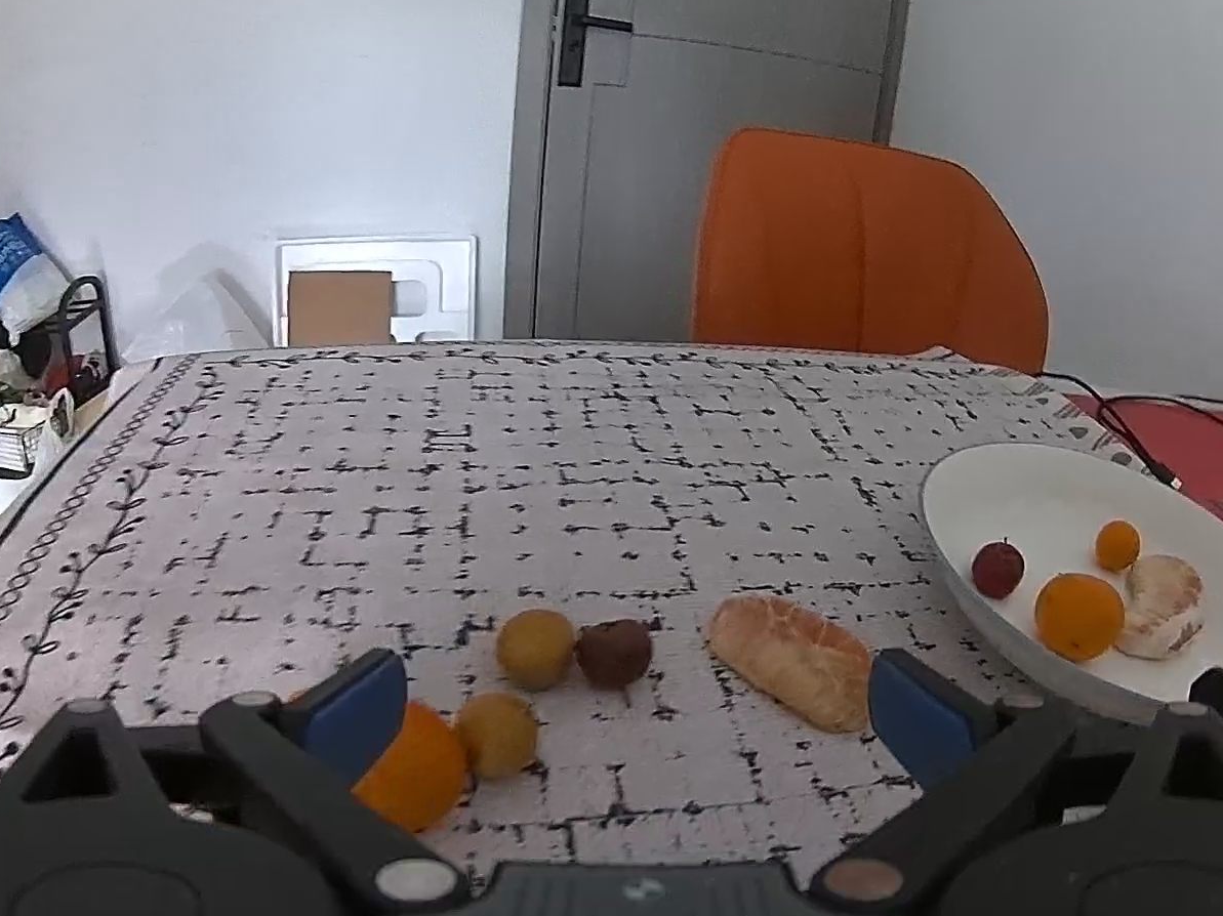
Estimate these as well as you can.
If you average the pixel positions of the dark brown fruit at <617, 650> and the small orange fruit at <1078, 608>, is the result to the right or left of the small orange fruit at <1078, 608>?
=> left
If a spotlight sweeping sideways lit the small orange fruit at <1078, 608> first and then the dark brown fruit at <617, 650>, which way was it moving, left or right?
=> left
